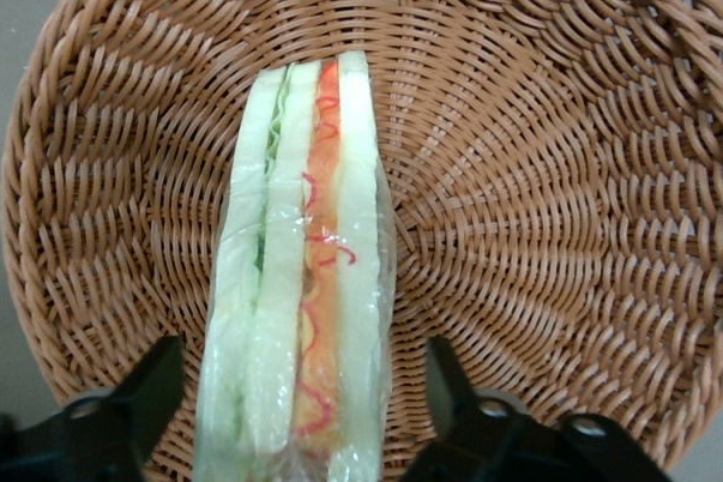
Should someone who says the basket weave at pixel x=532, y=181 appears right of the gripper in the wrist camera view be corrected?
no
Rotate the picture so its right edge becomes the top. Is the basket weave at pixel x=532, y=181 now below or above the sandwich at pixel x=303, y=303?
above
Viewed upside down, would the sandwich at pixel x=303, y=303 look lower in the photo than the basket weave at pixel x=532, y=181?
no
